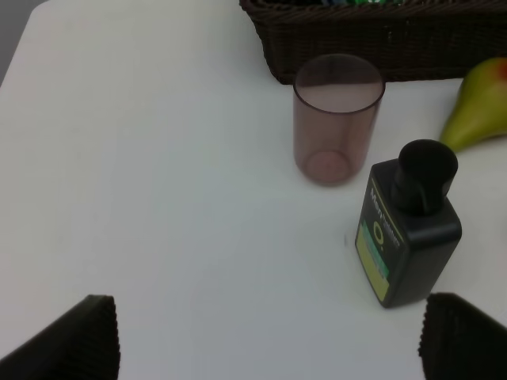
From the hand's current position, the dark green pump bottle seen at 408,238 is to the right.
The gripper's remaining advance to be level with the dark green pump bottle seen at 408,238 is 5.3 inches.
